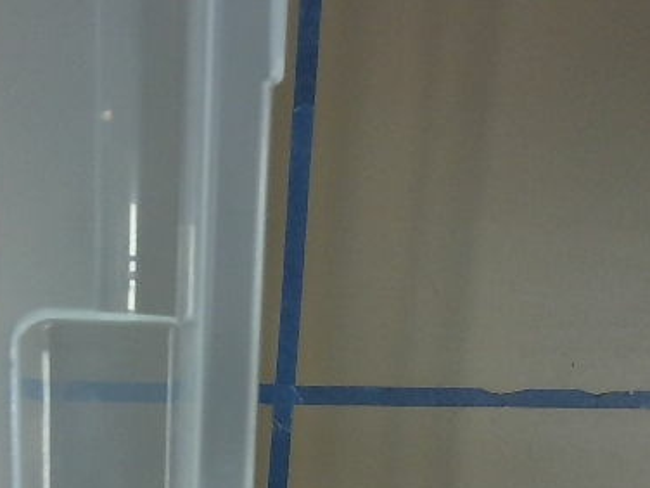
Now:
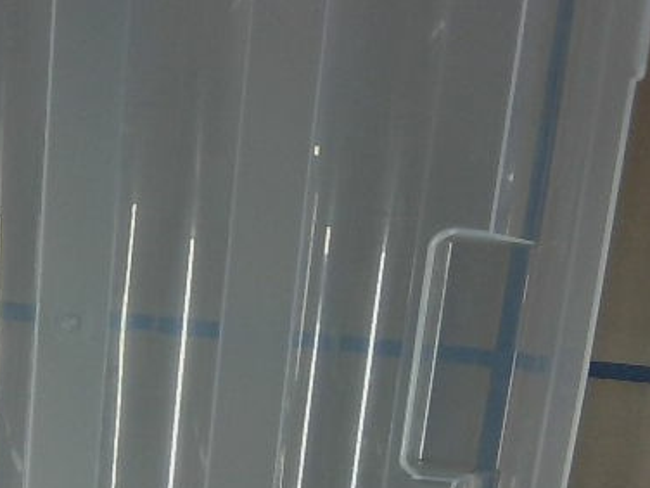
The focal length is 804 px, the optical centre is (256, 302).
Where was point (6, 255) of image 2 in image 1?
out of view
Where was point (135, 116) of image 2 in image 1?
out of view
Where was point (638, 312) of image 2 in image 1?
[440, 327]
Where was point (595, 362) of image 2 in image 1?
[395, 388]
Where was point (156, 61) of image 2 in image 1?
out of view
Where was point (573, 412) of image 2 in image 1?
out of view
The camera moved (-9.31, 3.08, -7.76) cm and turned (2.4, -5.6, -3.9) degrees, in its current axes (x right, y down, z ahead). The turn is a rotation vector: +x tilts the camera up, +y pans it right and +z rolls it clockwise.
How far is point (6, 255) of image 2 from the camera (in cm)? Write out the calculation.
Same point in image 1: out of view, so can't triangulate
Estimated depth ≈ 44.1 cm
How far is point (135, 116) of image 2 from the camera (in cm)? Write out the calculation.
Same point in image 1: out of view, so can't triangulate
Estimated depth ≈ 43.2 cm
